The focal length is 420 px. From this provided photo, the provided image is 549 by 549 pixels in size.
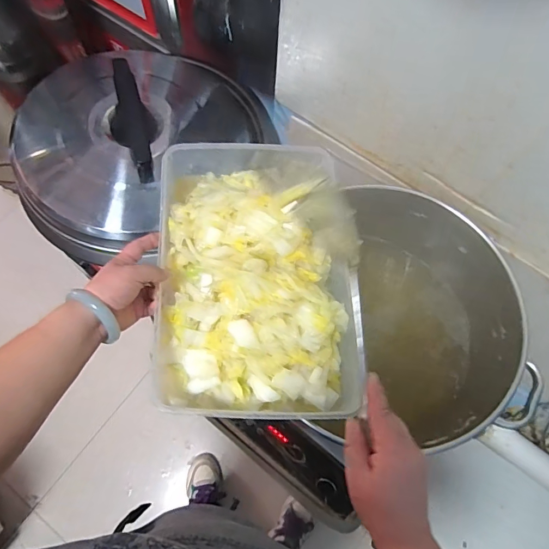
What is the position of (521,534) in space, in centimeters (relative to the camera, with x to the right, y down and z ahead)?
(70.0, 74.3, 120.5)

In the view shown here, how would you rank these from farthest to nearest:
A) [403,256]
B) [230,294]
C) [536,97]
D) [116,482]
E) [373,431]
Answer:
[116,482] → [403,256] → [536,97] → [230,294] → [373,431]

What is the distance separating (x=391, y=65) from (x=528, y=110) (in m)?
0.186

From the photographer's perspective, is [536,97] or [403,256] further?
[403,256]

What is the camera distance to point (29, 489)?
125.0 cm

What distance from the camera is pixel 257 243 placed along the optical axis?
535 mm

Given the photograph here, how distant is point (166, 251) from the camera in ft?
1.727

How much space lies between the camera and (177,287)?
1.800 ft

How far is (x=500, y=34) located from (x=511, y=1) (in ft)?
0.128

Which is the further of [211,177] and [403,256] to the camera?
[403,256]

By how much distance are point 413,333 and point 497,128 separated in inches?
14.02

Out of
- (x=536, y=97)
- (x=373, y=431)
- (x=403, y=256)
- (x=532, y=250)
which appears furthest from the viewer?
(x=403, y=256)

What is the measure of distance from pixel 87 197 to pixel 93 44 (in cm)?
40.2

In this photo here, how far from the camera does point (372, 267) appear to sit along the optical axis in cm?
81.3

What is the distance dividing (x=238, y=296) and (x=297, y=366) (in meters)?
0.114

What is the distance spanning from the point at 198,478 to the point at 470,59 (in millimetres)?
1192

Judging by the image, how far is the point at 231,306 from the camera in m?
0.490

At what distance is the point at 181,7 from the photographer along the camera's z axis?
822mm

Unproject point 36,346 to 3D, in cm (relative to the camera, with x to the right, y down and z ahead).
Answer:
(-21.2, 6.5, 36.1)

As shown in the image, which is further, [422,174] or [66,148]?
[66,148]

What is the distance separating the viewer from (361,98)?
2.212 ft

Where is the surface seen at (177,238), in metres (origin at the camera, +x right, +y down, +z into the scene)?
(-0.127, -0.045, 0.535)

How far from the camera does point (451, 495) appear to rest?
1.259 metres
